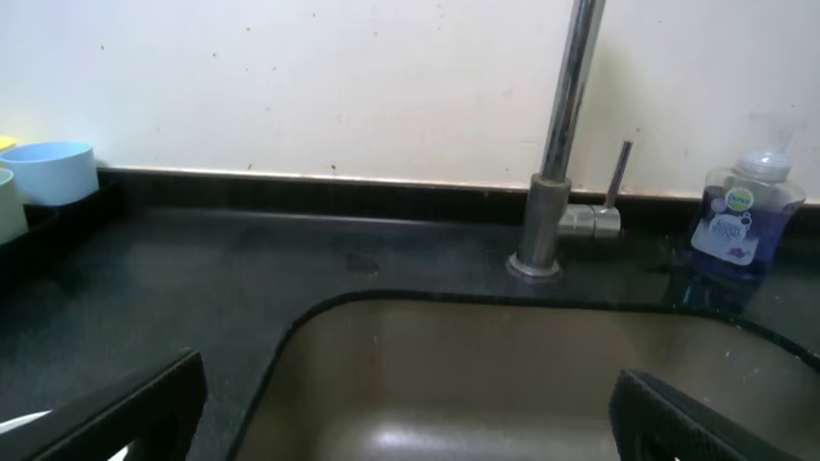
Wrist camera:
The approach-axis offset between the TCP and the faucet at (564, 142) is 28.1 centimetres.
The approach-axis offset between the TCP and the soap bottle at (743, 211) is 28.7 centimetres.
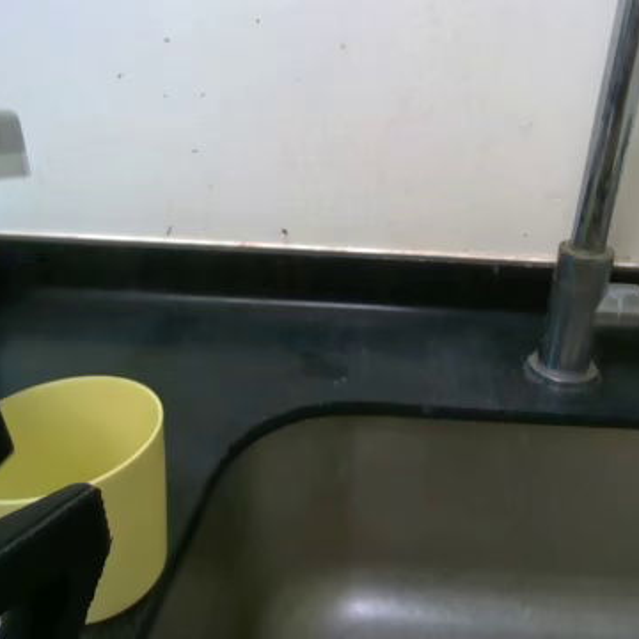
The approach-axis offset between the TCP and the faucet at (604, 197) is 28.1 centimetres.
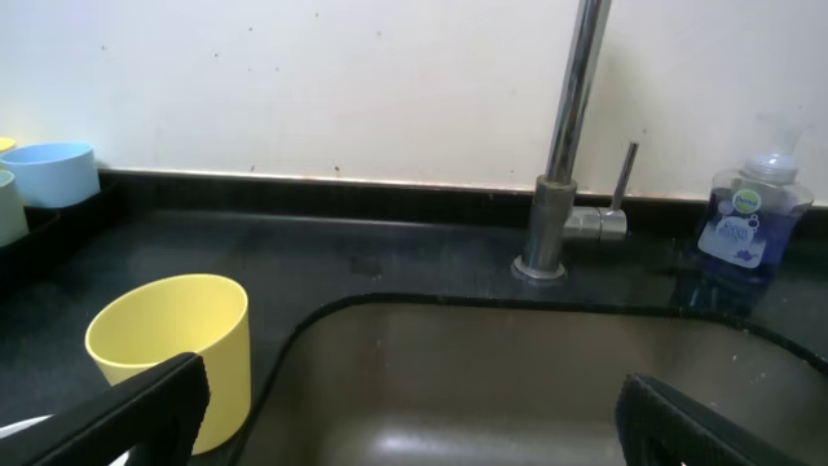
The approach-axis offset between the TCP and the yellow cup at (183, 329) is 10.5 centimetres.
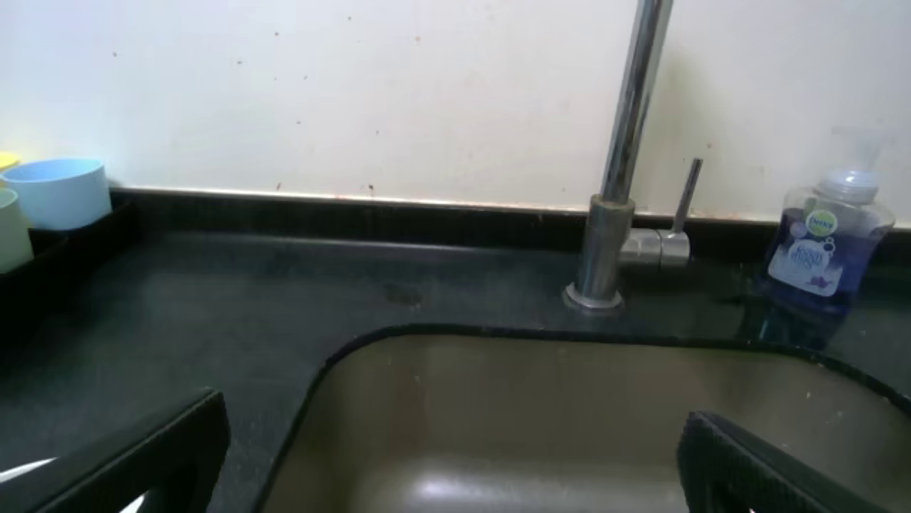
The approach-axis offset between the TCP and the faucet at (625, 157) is 28.1 centimetres.
